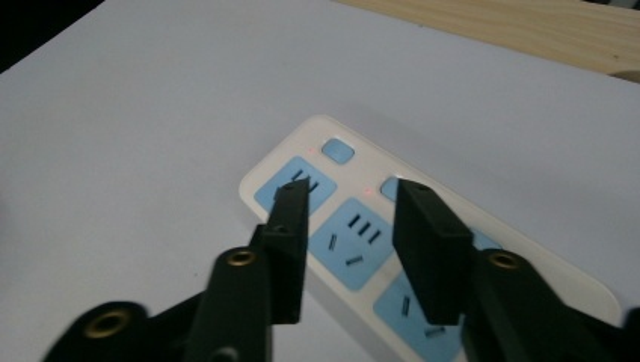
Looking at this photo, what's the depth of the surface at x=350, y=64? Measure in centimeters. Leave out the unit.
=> 25.3
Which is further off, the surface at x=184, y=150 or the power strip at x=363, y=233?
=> surface at x=184, y=150
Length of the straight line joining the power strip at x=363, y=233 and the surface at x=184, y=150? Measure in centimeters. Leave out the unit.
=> 16.5
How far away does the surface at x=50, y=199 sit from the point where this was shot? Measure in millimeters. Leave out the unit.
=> 261
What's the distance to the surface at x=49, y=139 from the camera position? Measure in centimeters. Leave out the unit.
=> 30.4
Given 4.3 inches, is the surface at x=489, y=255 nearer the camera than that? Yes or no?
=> yes
